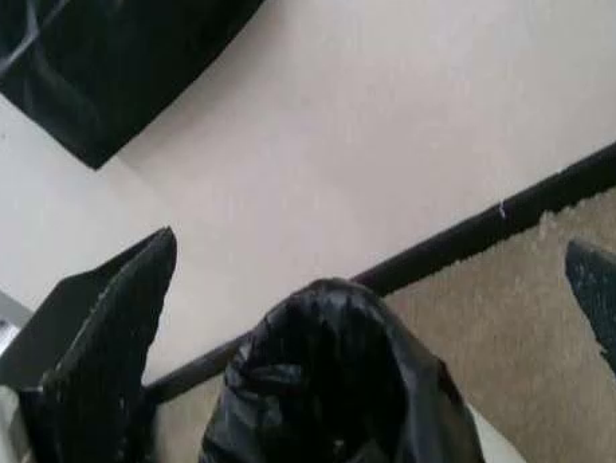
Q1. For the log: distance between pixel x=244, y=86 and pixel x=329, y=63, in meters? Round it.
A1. 0.10 m

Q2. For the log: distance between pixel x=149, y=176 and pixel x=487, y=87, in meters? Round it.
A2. 0.44 m

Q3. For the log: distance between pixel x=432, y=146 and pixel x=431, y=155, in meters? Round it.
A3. 0.01 m

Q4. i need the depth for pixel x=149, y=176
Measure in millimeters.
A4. 595 mm

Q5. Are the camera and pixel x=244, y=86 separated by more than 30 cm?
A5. yes

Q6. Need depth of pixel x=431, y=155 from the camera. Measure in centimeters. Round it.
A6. 54 cm

